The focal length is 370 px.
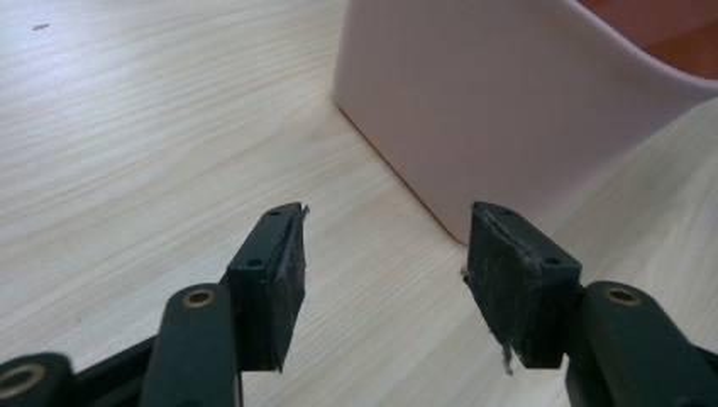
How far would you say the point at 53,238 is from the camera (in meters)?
0.164

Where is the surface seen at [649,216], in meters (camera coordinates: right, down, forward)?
(0.207, 0.009, 0.260)

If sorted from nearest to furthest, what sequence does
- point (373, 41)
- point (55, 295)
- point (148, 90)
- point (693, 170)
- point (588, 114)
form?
point (588, 114)
point (55, 295)
point (373, 41)
point (148, 90)
point (693, 170)

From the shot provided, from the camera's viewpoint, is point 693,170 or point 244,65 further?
point 693,170

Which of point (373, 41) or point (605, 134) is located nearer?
point (605, 134)

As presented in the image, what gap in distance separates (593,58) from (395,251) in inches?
4.86

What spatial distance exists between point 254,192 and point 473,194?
11.4 centimetres

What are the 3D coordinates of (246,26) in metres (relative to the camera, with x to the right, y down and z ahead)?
(-0.082, -0.129, 0.266)

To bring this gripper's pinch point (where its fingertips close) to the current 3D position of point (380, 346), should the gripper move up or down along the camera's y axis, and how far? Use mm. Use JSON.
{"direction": "down", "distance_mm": 59}

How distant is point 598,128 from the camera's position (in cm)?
12.6

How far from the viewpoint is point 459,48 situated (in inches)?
5.90

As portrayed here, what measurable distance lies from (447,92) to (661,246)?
0.201 m

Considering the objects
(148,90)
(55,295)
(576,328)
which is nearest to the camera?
(576,328)

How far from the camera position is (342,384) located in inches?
6.30

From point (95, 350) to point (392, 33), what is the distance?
0.614ft

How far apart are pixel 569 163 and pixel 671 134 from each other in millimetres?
268

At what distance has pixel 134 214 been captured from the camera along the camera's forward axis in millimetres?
177

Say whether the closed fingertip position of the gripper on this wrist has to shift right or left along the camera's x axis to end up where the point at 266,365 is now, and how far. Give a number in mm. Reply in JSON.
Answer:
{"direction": "left", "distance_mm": 28}

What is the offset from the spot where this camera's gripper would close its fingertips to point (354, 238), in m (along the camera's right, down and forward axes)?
(-0.012, 0.011, 0.084)

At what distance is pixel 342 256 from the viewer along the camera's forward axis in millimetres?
191

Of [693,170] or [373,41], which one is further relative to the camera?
[693,170]

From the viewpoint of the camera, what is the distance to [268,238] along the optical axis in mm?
82

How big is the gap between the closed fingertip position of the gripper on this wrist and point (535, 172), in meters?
0.078

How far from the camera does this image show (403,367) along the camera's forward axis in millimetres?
169

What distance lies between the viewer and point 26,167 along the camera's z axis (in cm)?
17.7

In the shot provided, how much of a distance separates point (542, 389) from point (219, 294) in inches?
6.97

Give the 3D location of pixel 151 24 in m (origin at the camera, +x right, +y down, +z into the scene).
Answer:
(-0.140, -0.121, 0.246)
